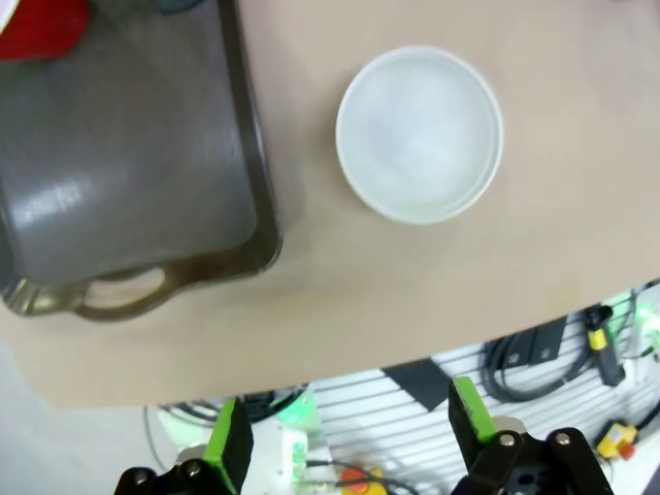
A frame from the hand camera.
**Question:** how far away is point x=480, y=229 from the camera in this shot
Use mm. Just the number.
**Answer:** 298

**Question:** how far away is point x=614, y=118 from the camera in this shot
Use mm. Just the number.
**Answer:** 272

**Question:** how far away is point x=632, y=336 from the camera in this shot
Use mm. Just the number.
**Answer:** 475

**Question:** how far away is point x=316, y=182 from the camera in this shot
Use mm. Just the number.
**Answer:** 281

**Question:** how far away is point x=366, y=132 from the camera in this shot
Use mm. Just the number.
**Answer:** 253

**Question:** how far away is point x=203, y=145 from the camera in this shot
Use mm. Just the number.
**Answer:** 260

